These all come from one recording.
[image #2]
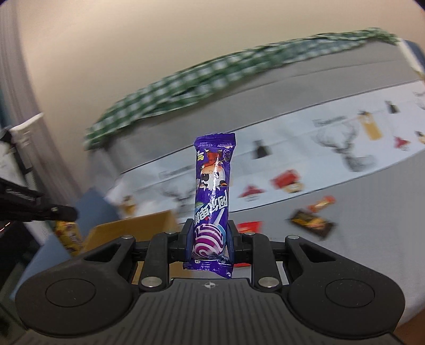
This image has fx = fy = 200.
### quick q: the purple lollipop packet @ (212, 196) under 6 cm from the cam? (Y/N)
N

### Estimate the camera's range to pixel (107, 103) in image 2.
82.4 cm or so.

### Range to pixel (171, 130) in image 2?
Estimated at 71.9 cm.

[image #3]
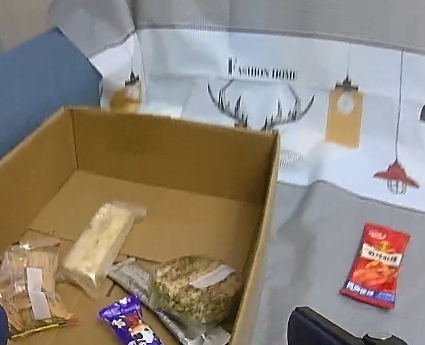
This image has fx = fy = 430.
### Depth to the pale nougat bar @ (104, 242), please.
I'd estimate 43.4 cm.

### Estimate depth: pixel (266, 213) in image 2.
Depth: 52.3 cm.

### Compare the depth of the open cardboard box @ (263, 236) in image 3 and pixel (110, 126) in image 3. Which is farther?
Probably pixel (110, 126) in image 3.

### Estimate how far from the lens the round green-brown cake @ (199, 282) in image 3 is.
Maybe 38.1 cm.

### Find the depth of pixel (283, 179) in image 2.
The camera is 60.7 cm from pixel (283, 179) in image 2.

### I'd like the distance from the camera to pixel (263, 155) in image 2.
Roughly 66.9 cm from the viewpoint.

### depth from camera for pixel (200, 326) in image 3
That's 35.7 cm.

